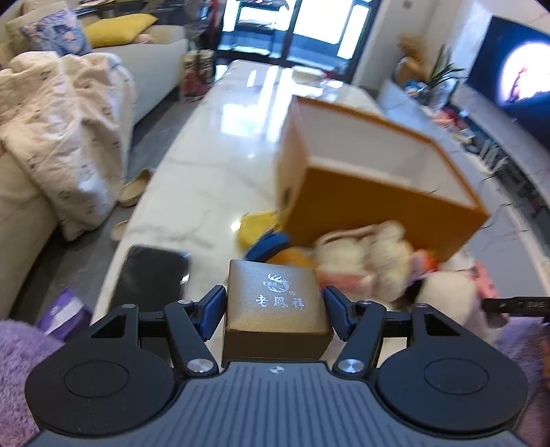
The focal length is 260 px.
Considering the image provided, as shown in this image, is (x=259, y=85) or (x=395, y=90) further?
(x=395, y=90)

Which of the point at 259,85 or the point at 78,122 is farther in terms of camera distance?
the point at 259,85

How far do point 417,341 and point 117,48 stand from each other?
4.799 ft

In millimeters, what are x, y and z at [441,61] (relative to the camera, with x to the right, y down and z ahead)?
(1324, -1349, 1403)

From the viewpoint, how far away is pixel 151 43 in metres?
1.004

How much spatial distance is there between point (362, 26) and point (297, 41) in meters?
0.777

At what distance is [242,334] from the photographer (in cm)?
10.9

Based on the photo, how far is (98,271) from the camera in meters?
0.595

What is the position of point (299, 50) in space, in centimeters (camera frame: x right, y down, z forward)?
(26.2, -205.2, 240.9)

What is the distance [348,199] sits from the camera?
24.9 centimetres

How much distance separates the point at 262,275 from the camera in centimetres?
13.8

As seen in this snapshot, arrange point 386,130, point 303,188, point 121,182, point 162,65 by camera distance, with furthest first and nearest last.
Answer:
point 162,65 > point 121,182 > point 386,130 > point 303,188

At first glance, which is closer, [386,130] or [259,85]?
[386,130]

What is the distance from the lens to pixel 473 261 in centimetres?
38.0

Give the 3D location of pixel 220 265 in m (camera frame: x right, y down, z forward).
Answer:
(-0.060, 0.038, 0.270)

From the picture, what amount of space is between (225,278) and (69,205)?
0.537m

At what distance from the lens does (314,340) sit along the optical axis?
0.115m

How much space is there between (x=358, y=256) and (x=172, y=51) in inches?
55.63

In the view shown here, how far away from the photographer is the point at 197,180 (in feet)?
1.146

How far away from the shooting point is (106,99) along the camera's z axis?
565 millimetres

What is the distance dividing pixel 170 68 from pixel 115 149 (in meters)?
0.708

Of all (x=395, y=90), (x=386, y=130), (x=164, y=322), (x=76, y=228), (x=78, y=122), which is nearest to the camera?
(x=164, y=322)

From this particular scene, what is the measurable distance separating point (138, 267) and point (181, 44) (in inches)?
59.68
